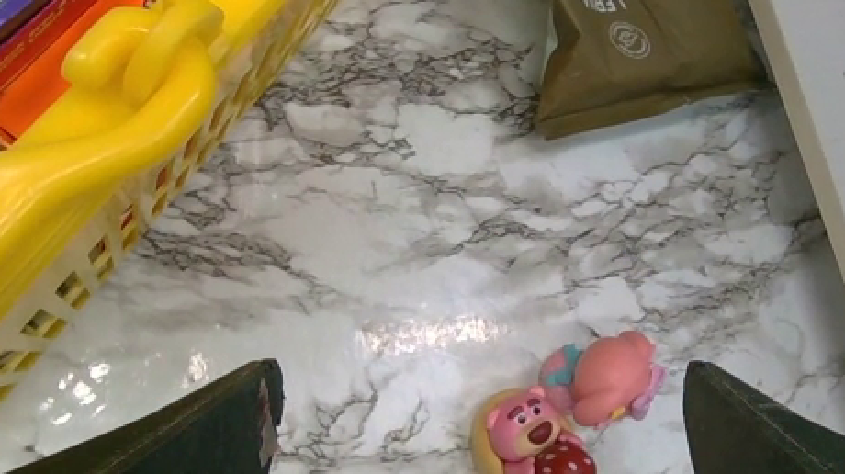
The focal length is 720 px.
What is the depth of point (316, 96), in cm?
37.5
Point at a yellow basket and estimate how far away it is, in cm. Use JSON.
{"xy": [21, 234], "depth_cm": 10.2}
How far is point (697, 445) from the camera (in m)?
0.141
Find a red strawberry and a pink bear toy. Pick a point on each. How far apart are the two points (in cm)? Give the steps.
Red strawberry: pixel (564, 467), depth ≈ 33.7 cm
Pink bear toy: pixel (608, 381), depth ≈ 35.3 cm
Offset across the image ≈ 4.5 cm
Depth offset = 35.3 − 33.7 = 1.6 cm
Straight-line distance = √(offset across the image² + depth offset²) = √(4.5² + 1.6²) = 4.8 cm
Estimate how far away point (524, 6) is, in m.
0.439
